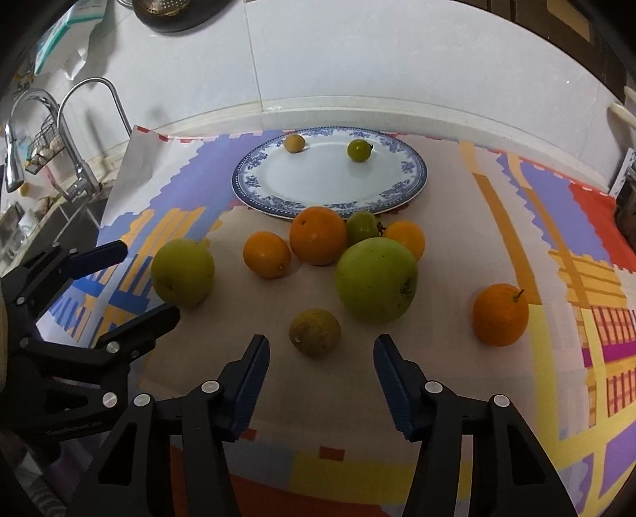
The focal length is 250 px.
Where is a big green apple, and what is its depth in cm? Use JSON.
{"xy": [376, 280], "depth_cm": 12.1}
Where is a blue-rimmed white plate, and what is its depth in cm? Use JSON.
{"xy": [413, 179], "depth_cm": 22.3}
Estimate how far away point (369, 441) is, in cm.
10.7
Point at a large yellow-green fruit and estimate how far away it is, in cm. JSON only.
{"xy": [183, 271], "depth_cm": 14.0}
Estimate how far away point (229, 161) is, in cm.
30.4
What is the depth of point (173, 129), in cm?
35.4
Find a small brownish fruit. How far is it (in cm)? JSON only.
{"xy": [315, 332], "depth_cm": 12.5}
